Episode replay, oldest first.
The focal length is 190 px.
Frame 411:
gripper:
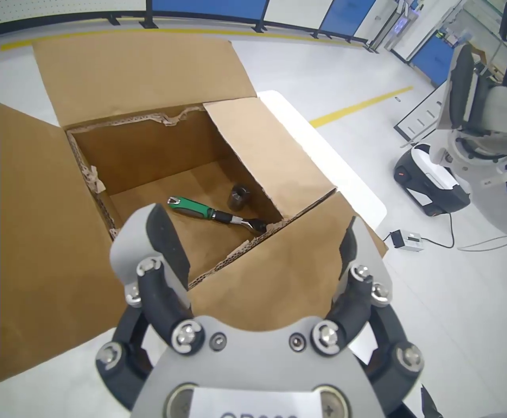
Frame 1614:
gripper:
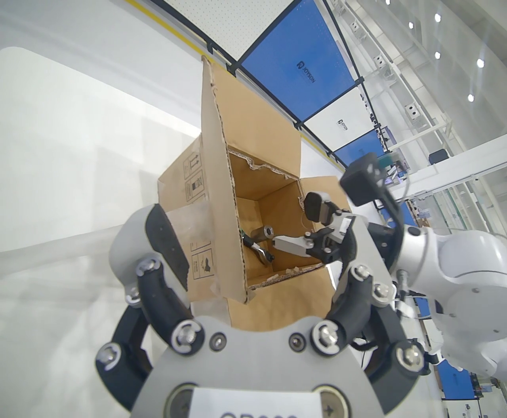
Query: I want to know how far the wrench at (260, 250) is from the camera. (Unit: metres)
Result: The z-distance from the camera to the wrench at (260, 250) is 0.49 meters.
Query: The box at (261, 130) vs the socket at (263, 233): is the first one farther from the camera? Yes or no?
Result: No.
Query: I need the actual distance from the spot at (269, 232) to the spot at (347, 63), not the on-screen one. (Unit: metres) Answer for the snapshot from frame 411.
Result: The vector from the spot at (269, 232) to the spot at (347, 63) has a length of 4.10 meters.
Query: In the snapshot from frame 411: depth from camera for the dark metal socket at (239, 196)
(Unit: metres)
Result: Measured from the camera, the dark metal socket at (239, 196) is 0.38 meters away.
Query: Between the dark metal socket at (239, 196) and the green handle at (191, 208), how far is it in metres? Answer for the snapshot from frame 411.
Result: Going straight from the green handle at (191, 208) to the dark metal socket at (239, 196) covers 0.09 meters.
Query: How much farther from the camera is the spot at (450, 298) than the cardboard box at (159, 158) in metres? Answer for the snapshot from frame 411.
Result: The front-to-back separation from the cardboard box at (159, 158) back to the spot at (450, 298) is 1.01 meters.
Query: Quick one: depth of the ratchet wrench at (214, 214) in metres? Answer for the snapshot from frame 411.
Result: Relative to the camera, the ratchet wrench at (214, 214) sits at a depth of 0.37 meters.
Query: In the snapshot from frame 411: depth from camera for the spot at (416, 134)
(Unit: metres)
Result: The z-distance from the camera to the spot at (416, 134) is 2.32 meters.
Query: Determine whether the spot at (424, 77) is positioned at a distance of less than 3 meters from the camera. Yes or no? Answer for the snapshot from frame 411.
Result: No.
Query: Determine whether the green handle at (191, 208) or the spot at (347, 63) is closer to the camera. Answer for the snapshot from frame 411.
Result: Looking at the green handle at (191, 208) and the spot at (347, 63), the camera sits closer to the green handle at (191, 208).
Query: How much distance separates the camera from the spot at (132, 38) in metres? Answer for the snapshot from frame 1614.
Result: The spot at (132, 38) lies at roughly 1.27 meters from the camera.
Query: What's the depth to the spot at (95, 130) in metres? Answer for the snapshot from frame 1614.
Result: The spot at (95, 130) has a depth from the camera of 0.32 meters.
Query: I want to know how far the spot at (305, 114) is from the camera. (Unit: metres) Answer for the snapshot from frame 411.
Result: By my estimate, the spot at (305, 114) is 1.90 meters from the camera.
